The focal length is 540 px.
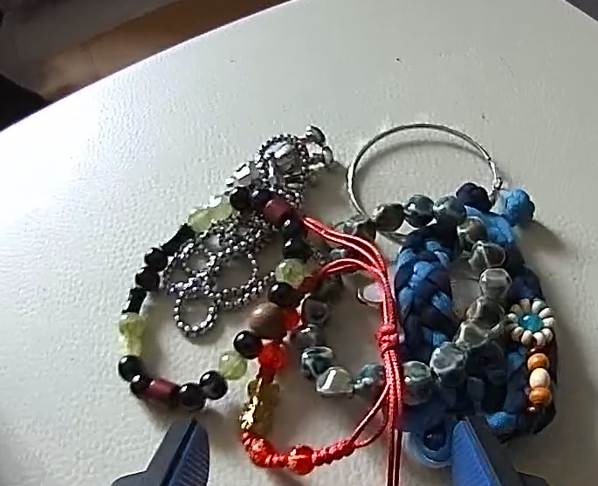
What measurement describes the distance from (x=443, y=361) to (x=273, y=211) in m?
0.067

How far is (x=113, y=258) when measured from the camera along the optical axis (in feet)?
0.566

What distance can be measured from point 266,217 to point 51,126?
0.416 feet

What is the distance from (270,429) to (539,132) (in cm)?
14.2

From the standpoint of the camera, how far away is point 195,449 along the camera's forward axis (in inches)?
4.19

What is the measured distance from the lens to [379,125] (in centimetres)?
19.4

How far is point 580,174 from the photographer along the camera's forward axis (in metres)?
0.171

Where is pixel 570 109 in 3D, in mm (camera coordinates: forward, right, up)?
(189, 106, 55)

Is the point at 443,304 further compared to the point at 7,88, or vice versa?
the point at 7,88

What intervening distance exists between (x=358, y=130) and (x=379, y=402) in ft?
0.350

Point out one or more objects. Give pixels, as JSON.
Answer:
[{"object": "dark bead bracelet", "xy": [166, 318]}, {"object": "silver chain", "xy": [227, 257]}, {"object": "blue braided bracelet", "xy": [463, 292]}, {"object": "silver hoop", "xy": [410, 157]}, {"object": "red cord bracelet", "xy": [323, 432]}]

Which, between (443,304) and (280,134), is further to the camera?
(280,134)

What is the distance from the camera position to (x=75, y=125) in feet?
0.717

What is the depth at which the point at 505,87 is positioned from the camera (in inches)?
7.86

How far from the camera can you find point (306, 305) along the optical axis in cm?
14.7

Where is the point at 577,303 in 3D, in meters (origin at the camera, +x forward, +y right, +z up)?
(0.143, 0.082, -0.017)

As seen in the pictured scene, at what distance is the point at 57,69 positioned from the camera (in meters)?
1.061

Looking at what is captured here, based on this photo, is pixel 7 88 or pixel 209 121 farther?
pixel 7 88
